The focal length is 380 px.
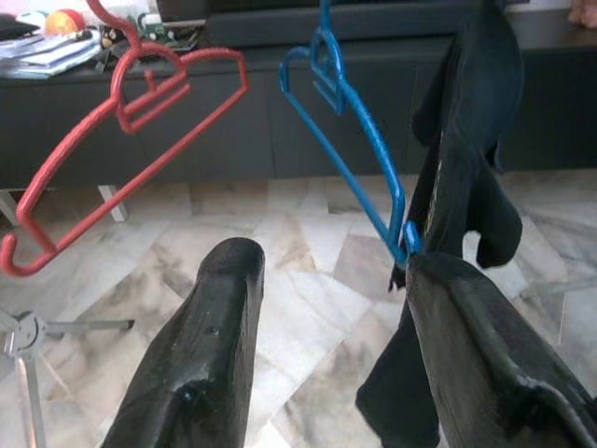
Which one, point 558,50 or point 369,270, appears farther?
point 369,270

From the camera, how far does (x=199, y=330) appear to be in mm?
63

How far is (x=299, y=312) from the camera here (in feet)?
3.198

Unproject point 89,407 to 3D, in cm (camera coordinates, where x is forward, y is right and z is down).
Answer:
(82.1, -46.4, 40.2)

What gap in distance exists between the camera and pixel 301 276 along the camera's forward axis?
1.069 metres

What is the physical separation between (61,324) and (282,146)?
0.650 meters

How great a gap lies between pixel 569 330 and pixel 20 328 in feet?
3.725

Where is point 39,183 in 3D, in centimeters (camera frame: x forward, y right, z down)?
(25.7, -17.9, -2.8)

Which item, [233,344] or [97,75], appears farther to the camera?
[97,75]

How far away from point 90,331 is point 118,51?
28.44 inches

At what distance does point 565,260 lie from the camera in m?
1.045

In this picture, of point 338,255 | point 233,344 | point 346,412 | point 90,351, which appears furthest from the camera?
point 338,255

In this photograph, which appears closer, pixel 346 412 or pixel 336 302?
pixel 346 412

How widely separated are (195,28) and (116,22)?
914 mm

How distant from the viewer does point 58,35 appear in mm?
1073

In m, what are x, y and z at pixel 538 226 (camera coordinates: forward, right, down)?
(1.161, 0.736, 0.009)

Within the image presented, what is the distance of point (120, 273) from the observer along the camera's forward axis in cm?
112.7

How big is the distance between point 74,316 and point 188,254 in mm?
346

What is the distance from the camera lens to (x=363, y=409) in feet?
1.159

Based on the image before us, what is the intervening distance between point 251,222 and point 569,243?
97.1 centimetres

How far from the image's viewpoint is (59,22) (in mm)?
1106

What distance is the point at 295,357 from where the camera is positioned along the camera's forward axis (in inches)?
34.50

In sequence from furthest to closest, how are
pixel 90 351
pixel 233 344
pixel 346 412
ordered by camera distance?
pixel 90 351
pixel 346 412
pixel 233 344
